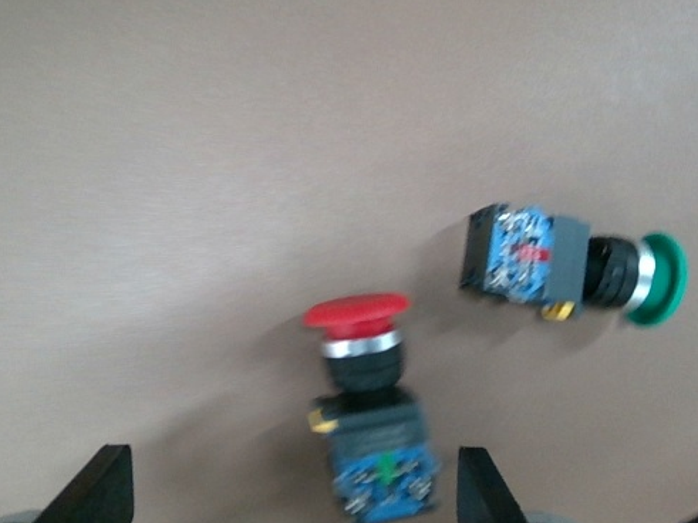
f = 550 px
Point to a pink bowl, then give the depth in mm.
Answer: No pink bowl in view, so I can't say.
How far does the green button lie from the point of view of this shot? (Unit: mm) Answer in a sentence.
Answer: Its depth is about 221 mm.
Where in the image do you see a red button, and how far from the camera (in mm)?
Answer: <368, 407>, 205 mm
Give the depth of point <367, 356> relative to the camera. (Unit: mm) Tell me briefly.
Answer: Depth: 205 mm.
